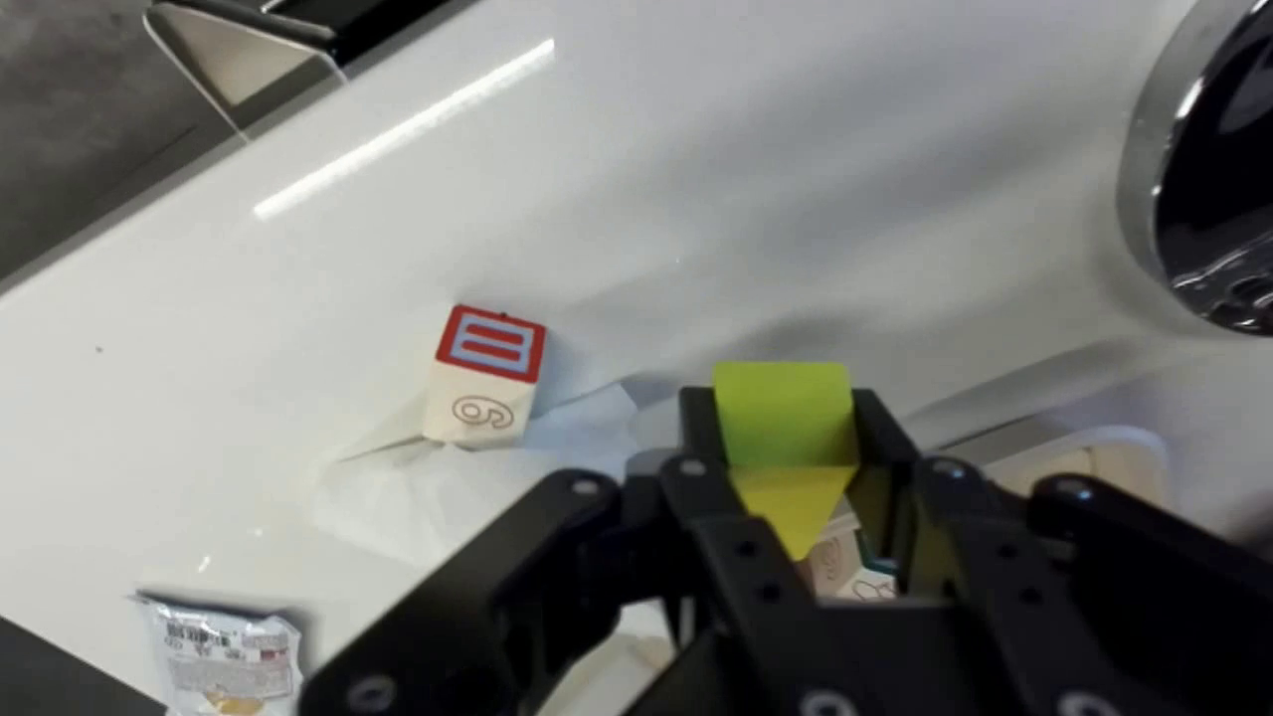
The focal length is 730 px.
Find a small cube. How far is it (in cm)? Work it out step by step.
Location: (483, 374)
Edges: (468, 447), (497, 313)
Size in the image = √((497 − 468)² + (447 − 313)²) = 137 px
Real size ≈ 4.1 cm
Distance = focal length × real size / size in the image = 730 × 4.1 / 137 = 21.8 cm
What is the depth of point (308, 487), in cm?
27.0
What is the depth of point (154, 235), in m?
0.21
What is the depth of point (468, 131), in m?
0.19
